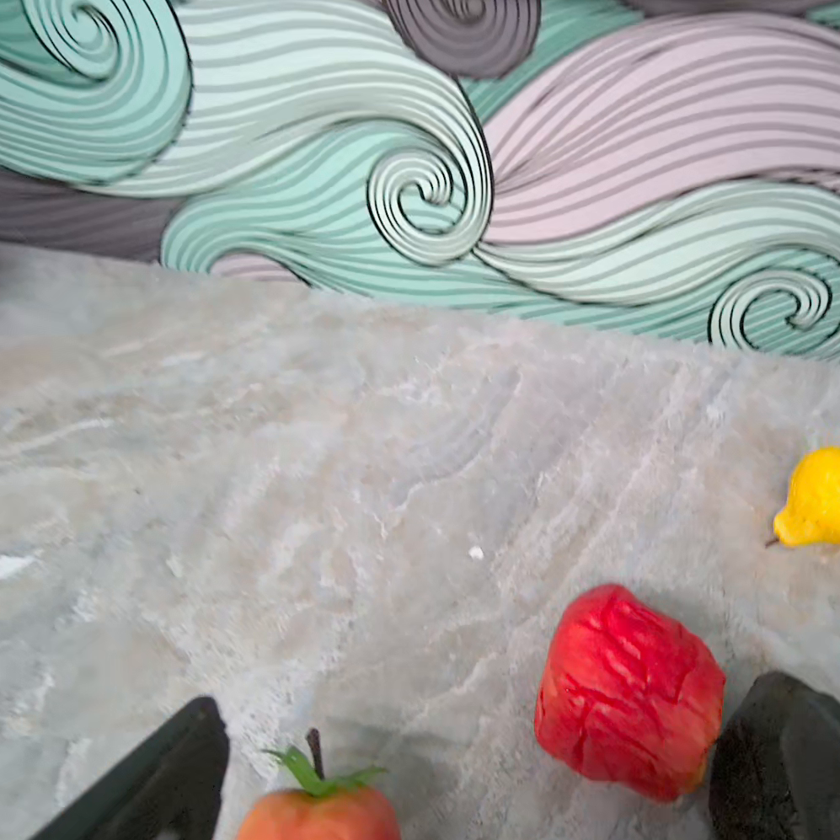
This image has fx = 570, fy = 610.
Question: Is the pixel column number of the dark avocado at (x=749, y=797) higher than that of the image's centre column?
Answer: yes

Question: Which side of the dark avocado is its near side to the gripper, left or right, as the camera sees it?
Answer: left

